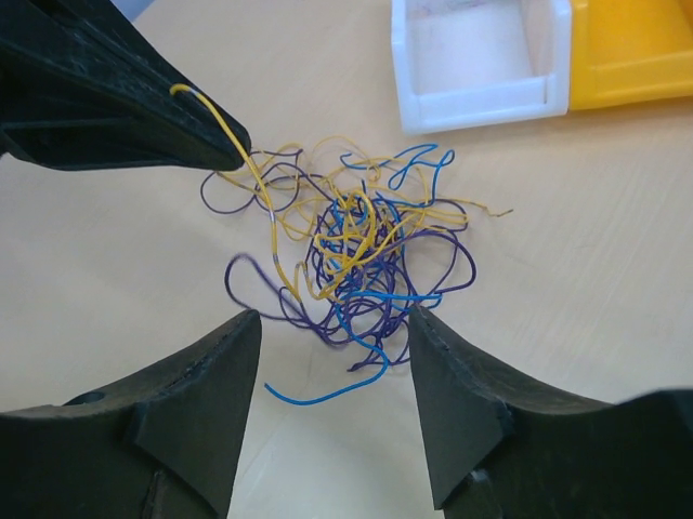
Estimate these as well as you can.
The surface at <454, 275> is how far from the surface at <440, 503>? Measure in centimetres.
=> 21.1 centimetres
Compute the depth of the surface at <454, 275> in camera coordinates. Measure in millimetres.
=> 305 millimetres
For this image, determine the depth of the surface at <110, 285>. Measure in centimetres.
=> 38.0 centimetres
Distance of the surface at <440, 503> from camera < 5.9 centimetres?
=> no
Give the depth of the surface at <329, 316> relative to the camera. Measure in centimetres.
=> 31.4 centimetres
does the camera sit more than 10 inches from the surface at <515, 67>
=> yes
